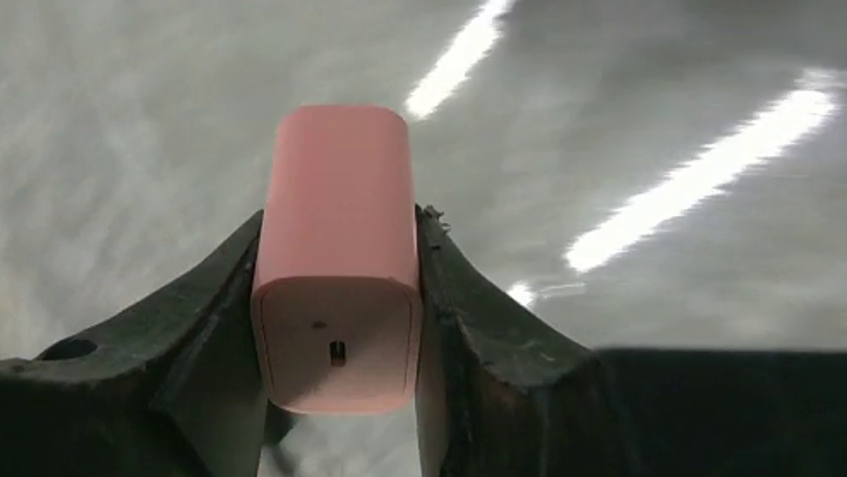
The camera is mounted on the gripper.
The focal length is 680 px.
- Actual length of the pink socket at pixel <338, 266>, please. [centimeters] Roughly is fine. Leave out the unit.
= 6
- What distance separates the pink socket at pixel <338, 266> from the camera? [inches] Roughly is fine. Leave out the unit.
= 4
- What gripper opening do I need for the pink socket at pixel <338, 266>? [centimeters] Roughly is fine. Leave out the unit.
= 3
